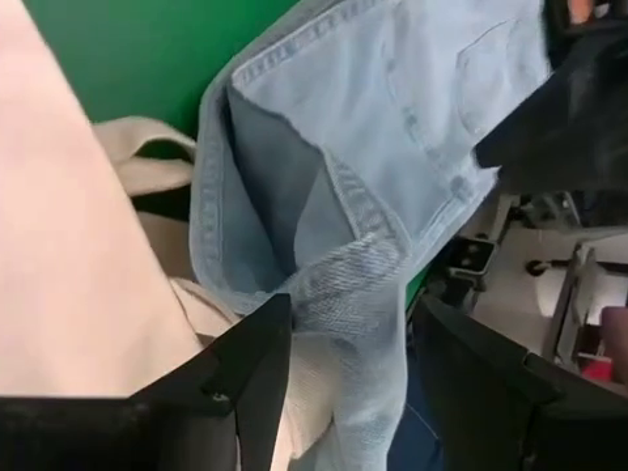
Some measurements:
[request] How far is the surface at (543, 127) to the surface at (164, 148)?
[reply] Roughly 18.3 centimeters.
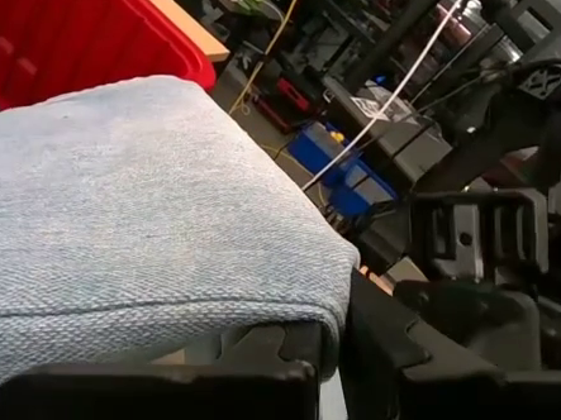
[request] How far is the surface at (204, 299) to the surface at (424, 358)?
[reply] Roughly 4.0 centimeters.
